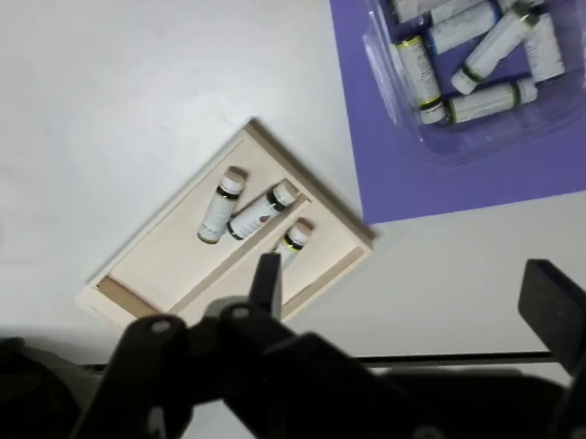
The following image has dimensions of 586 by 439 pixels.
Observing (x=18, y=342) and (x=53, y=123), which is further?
(x=18, y=342)

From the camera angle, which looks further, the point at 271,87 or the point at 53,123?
the point at 53,123

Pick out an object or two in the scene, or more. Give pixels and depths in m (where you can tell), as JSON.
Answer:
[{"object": "tan tray", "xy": [171, 255], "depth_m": 0.507}, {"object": "white table", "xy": [110, 91], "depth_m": 0.432}, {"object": "yellow band", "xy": [292, 246]}]

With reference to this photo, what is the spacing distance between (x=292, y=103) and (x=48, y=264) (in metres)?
0.331

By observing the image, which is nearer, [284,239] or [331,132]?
[331,132]

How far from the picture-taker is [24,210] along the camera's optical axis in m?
0.493

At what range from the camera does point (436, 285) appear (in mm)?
508

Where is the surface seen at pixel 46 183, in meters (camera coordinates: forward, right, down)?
(0.478, -0.253, -0.037)

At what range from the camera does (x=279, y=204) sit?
447 mm

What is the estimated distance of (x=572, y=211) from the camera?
0.456 metres

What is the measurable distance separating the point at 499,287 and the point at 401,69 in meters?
0.281

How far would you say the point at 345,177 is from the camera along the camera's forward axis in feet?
1.496

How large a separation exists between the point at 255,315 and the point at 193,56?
35.3cm

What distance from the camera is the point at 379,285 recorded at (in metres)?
0.513

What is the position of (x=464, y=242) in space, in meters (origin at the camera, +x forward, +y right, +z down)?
(0.481, 0.189, 0.026)

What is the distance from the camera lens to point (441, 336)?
0.541m

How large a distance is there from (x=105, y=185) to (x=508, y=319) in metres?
0.480

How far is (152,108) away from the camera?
0.437 metres
